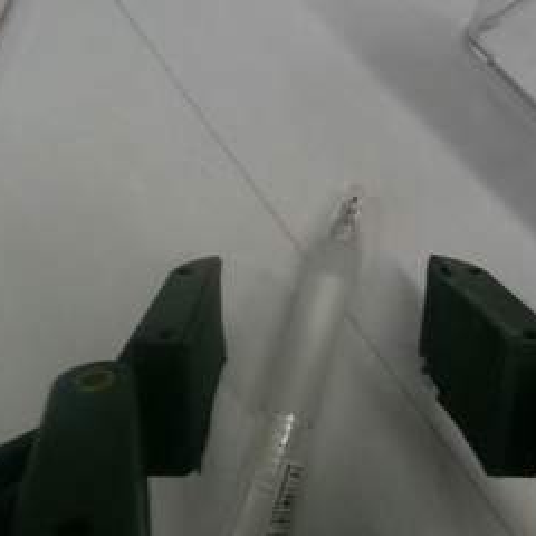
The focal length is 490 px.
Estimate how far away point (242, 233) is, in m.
0.118
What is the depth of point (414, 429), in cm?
10.2
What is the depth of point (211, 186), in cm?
12.2
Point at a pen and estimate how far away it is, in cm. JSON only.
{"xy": [262, 501], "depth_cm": 9.4}
